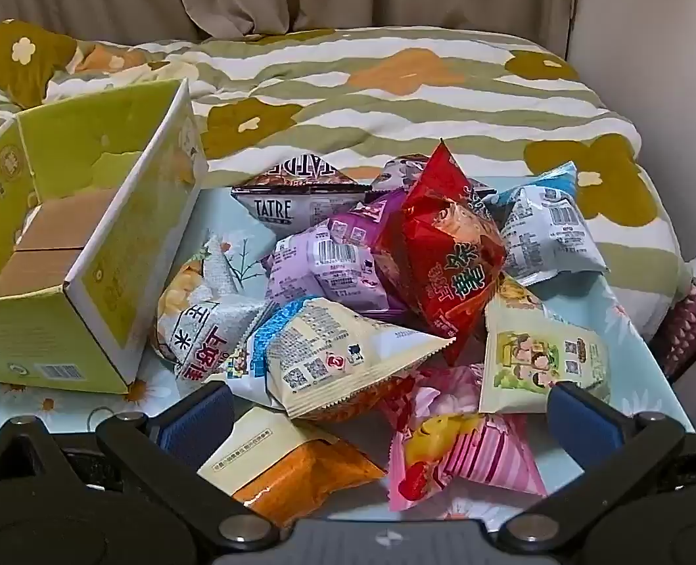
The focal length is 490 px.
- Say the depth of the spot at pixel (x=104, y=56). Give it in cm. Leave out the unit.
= 117.1
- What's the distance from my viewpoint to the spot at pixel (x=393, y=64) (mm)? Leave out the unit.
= 1108
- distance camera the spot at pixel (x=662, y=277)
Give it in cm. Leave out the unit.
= 68.1
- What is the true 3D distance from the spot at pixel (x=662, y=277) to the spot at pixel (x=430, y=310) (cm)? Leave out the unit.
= 58.7
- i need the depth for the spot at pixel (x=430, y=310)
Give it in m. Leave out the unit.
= 0.313
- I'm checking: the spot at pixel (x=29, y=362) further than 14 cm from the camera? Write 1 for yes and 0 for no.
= 1
